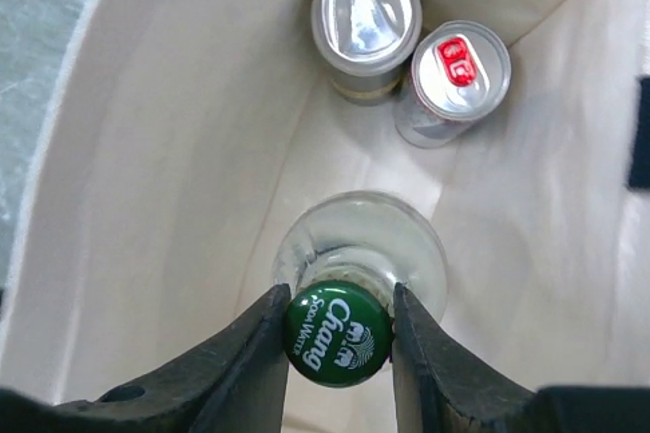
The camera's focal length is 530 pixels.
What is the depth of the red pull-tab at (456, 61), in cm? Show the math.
Actual size ≈ 2.4 cm
Edges: (449, 41), (466, 84)
Size in the image = √((466 − 449)² + (84 − 41)²) = 46 px
Distance from the camera = focal length × actual size ÷ size in the image = 530 × 2.4 ÷ 46 = 27.7 cm
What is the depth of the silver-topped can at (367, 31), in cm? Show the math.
Actual size ≈ 5.4 cm
Edges: (311, 6), (412, 51)
Size in the image = √((412 − 311)² + (51 − 6)²) = 111 px
Distance from the camera = focal length × actual size ÷ size in the image = 530 × 5.4 ÷ 111 = 25.8 cm
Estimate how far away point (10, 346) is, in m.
0.155
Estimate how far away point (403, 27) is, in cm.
25.8
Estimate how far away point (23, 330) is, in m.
0.157
